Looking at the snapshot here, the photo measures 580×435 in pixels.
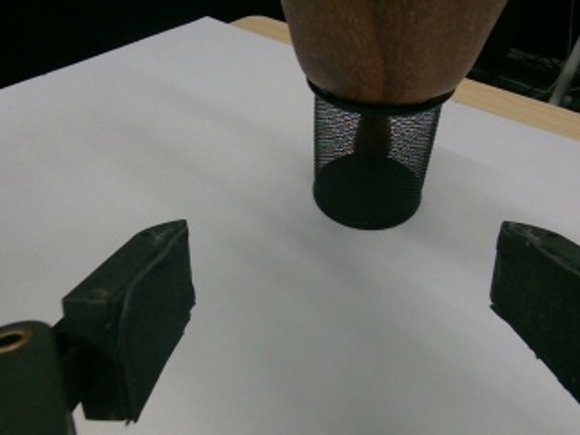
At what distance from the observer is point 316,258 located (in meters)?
0.262

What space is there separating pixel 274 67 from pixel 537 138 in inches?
11.32

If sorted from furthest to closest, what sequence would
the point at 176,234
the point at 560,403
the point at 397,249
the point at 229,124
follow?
the point at 229,124
the point at 397,249
the point at 560,403
the point at 176,234

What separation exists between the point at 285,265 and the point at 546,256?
193 mm

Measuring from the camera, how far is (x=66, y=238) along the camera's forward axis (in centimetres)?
28.7

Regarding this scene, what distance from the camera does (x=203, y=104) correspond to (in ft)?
1.340

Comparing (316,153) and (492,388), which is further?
(316,153)

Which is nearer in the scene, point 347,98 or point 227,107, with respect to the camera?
point 347,98

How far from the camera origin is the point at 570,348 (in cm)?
7.0

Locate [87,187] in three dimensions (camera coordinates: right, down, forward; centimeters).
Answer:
(-16.3, -2.4, 32.5)

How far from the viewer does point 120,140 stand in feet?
1.213

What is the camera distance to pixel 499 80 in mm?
1639

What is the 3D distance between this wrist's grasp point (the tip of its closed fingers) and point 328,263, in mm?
149

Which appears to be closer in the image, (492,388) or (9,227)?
(492,388)

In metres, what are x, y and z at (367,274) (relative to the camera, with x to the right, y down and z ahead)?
(0.050, 0.037, 0.251)

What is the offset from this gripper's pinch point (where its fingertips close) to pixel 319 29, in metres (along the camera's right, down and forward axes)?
(-0.001, -0.087, 0.057)

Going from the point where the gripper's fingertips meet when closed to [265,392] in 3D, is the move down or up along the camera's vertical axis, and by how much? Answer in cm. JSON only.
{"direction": "down", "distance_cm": 8.4}

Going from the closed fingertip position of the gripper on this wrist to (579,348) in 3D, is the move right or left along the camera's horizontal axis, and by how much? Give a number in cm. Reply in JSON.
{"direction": "right", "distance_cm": 3.8}

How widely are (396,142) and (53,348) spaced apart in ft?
0.667

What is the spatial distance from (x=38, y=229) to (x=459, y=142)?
34.7 centimetres

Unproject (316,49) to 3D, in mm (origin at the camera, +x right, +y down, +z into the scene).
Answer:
(12, -78, 182)

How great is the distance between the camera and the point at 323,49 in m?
0.179

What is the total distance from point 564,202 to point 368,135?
17.6 cm

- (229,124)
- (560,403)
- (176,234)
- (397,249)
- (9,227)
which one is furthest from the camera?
(229,124)

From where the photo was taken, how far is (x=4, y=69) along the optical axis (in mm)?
700

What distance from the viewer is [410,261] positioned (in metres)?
0.256

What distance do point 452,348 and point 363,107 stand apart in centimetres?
14.0
